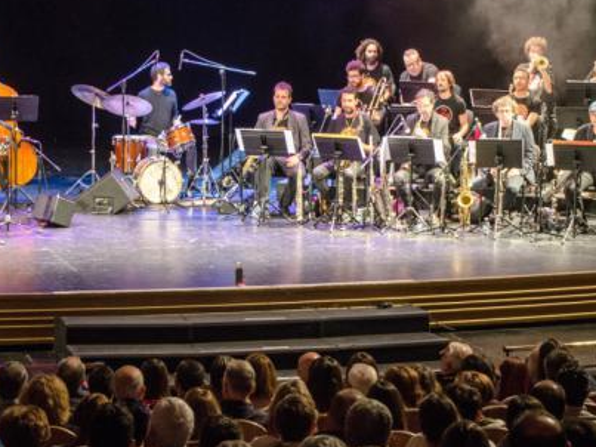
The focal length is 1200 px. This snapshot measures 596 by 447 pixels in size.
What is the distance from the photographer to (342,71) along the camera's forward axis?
17352 millimetres

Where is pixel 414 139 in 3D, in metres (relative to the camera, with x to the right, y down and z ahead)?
(1.15, -0.83, 11.84)

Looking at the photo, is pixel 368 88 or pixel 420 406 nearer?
pixel 420 406

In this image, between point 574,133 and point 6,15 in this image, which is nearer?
point 574,133

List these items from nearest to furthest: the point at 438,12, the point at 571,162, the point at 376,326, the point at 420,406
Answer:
the point at 420,406 < the point at 376,326 < the point at 571,162 < the point at 438,12

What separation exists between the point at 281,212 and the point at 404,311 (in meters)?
4.40

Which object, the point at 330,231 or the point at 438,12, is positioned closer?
the point at 330,231

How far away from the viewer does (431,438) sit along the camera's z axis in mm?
4665

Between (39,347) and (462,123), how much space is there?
5900mm

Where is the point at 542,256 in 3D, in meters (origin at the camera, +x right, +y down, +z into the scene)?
(2.24, 0.31, 10.99)

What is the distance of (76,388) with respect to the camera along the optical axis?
6.15m

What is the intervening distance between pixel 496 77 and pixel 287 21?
318 cm

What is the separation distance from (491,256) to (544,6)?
5881mm

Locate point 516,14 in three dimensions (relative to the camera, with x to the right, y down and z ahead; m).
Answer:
(2.92, -2.79, 15.96)

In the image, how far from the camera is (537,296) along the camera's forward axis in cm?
996

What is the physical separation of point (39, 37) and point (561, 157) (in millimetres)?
9108

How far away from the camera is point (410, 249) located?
11300 millimetres

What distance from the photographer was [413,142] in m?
11.9

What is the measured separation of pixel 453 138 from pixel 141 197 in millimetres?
3645

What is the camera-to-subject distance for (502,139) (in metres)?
11.7

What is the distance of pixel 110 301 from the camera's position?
897 cm

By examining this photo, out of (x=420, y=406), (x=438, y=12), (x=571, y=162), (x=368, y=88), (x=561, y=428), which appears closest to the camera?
(x=561, y=428)

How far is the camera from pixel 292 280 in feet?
31.5
